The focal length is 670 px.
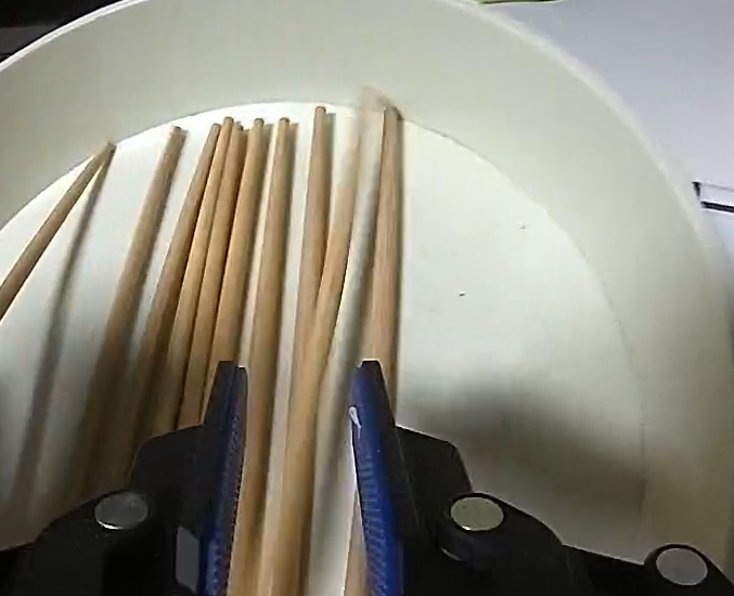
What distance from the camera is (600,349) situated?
7.28 inches

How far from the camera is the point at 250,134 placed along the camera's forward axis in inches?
9.42

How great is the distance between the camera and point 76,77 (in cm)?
22.5

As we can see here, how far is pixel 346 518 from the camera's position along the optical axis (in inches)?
7.00

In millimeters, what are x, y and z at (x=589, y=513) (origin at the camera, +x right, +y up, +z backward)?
(60, -58, -166)

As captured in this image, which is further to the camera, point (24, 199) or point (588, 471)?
point (24, 199)

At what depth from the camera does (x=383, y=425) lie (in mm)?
103

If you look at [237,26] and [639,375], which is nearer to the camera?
[639,375]

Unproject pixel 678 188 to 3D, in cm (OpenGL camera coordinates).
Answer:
(7.3, 2.4, -14.1)

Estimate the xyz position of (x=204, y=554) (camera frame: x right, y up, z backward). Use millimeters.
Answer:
(-19, -32, -77)

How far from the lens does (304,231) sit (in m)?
0.219

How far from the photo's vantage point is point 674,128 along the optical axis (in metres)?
0.245

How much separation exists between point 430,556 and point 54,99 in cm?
22.4

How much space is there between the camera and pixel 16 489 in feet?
0.643

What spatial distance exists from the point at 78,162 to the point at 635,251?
0.698 feet

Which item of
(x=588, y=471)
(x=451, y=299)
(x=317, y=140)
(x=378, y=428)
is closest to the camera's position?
(x=378, y=428)

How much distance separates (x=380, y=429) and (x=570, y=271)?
0.379 feet

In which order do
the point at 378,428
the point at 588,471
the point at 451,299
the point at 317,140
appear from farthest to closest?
the point at 317,140
the point at 451,299
the point at 588,471
the point at 378,428

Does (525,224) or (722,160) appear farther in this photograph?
(722,160)

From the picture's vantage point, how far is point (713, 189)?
21.0cm

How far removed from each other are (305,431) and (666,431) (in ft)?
0.326

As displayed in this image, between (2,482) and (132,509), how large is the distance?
0.515 ft

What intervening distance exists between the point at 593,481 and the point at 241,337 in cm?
11.5
